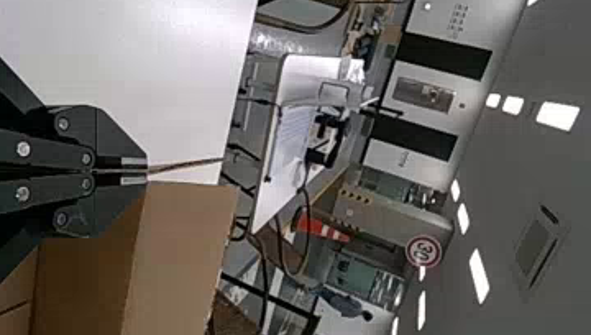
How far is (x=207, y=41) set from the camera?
442 mm

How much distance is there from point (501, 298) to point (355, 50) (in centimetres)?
358.7

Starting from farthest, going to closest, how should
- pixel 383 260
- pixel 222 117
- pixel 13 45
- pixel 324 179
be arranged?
pixel 383 260 > pixel 324 179 > pixel 222 117 > pixel 13 45

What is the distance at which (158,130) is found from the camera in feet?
1.343

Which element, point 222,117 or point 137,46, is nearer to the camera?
point 137,46

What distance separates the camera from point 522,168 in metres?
4.980

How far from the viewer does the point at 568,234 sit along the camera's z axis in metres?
3.234

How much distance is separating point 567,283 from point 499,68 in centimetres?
716.0

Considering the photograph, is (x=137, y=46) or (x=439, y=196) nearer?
(x=137, y=46)

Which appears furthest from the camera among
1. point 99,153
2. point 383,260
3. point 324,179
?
point 383,260

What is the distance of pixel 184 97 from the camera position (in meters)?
0.437

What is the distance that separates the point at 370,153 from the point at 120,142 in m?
9.942

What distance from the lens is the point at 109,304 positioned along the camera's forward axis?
234mm

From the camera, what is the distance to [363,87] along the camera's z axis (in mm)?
1437

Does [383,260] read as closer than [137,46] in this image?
No

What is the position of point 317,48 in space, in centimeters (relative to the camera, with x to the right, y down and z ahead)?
(24.0, -130.5, 390.3)

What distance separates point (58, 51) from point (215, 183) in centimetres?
33.6

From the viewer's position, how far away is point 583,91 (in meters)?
4.000

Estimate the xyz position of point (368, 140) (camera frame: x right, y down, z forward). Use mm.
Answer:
(2013, -751, 9878)

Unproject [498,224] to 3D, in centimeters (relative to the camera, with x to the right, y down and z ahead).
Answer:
(292.4, 81.9, 514.1)

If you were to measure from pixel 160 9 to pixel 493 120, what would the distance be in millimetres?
8568

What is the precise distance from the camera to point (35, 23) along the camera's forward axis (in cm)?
25.0

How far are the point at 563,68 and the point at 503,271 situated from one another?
2.880 meters
